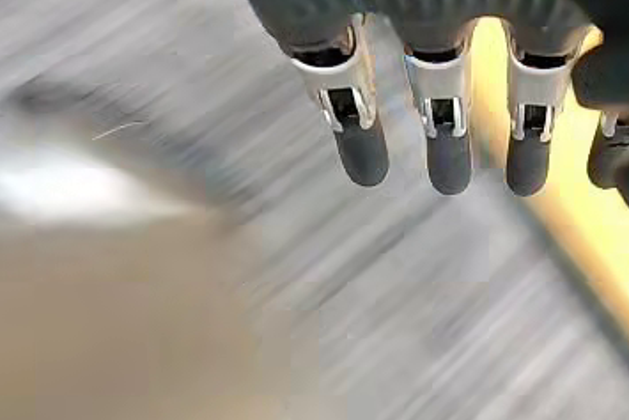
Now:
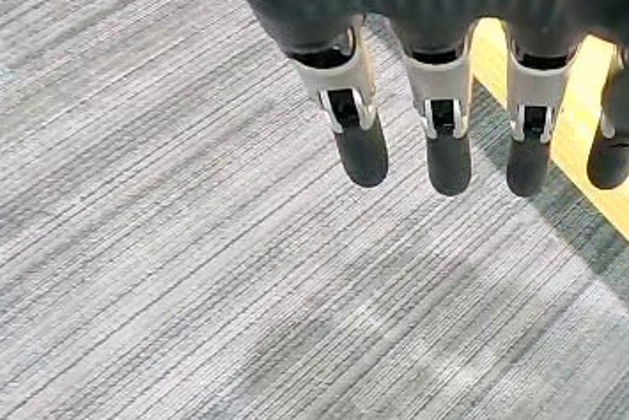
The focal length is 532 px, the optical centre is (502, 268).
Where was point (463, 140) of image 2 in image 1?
on the gripper
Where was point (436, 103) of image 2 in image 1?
on the gripper
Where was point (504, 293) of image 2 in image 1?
hidden
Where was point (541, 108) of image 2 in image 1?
on the gripper
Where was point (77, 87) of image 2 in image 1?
out of view
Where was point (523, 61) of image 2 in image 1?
on the gripper
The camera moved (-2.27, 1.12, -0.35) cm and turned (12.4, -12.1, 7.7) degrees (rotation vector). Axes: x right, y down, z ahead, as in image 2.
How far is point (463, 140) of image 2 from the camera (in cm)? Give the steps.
In image 1: it moves with the camera, so can't triangulate
Estimated depth ≈ 17.7 cm
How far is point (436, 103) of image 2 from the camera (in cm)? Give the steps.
In image 1: it moves with the camera, so can't triangulate
Estimated depth ≈ 16.2 cm
